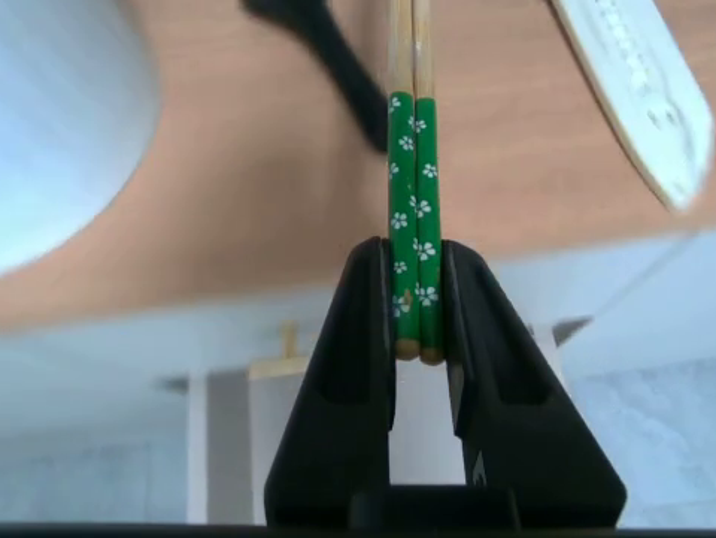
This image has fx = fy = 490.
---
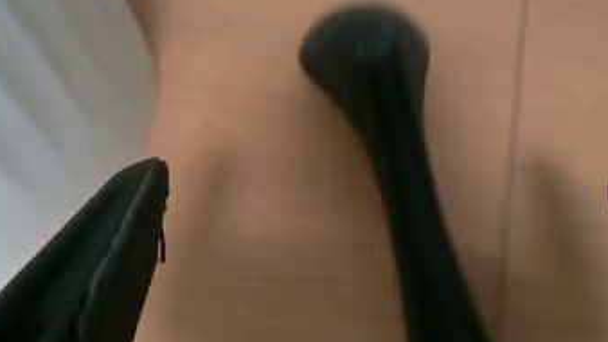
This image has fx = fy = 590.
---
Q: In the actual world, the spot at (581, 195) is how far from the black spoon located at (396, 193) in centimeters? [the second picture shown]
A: ~5.9 cm.
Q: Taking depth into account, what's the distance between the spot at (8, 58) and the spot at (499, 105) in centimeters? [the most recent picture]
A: ~14.5 cm.
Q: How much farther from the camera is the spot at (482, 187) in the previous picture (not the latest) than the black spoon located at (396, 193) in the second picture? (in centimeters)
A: 4.7 cm.
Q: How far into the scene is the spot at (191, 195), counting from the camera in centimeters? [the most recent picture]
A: ~18.3 cm.
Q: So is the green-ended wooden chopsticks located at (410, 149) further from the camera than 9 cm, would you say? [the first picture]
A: Yes.
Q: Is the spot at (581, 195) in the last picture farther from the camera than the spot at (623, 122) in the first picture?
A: No.
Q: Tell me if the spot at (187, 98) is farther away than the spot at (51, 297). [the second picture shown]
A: Yes.
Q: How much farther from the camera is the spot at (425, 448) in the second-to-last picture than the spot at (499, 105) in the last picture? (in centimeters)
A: 36.4 cm.
